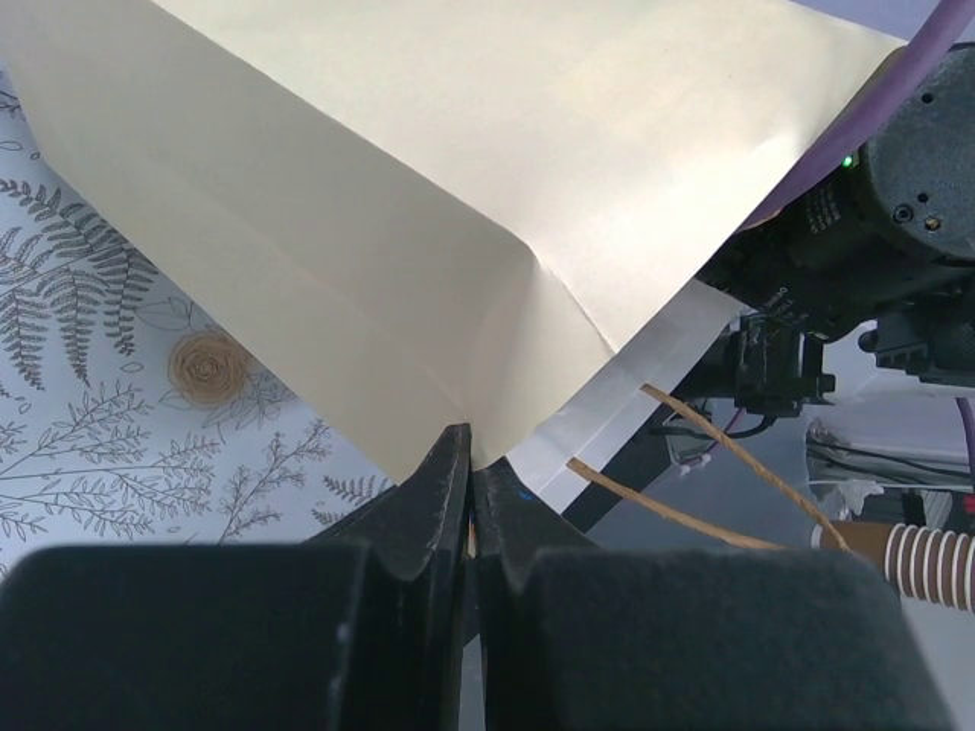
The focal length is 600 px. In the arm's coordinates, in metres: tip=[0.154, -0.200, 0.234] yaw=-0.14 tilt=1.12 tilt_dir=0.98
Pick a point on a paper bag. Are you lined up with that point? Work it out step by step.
Paper bag: at (434, 204)
Where the gripper would land if lowered vertically: (401, 438)
Error right in the image ≈ -0.023 m, ignoring height (the point only appears right of the landing spot because of the viewpoint)
Error up in the image ≈ 0.051 m
Image right, in the arm's axes = (cos(yaw), sin(yaw)) = (cos(-0.14), sin(-0.14)) = (0.990, -0.140)
Image up, in the arm's axes = (-sin(yaw), cos(yaw)) = (0.140, 0.990)
Move = error right · image right + error up · image up = -0.023 · (0.990, -0.140) + 0.051 · (0.140, 0.990) = (-0.016, 0.054) m
New position = tip + move = (0.154, -0.200) + (-0.016, 0.054) = (0.138, -0.146) m
Distance to move = √((-0.016)² + 0.054²) = 0.056 m
Lined up (within 0.02 m)? 0.056 ≥ 0.02, so no
